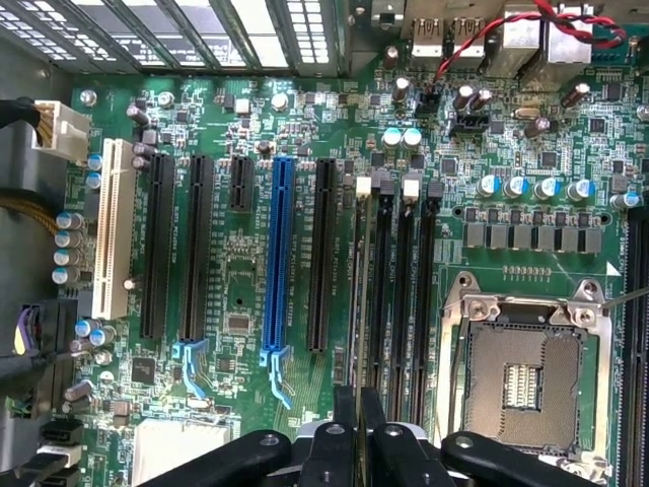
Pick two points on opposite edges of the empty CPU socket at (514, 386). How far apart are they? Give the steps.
Actual span ≈ 4.8 cm
Opposite edges: (467, 383), (576, 390)
Span in pixels = √((576 − 467)² + (390 − 383)²) = 109 px
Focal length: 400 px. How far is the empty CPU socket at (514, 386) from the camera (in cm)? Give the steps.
Depth = focal length × actual span ÷ span in pixels = 400 × 4.8 ÷ 109 = 17.6 cm
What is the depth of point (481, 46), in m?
0.174
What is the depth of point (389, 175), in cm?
18.9
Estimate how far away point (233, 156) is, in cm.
19.0
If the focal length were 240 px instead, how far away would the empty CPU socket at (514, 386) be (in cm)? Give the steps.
Depth = focal length × actual span ÷ span in pixels = 240 × 4.8 ÷ 109 = 10.6 cm
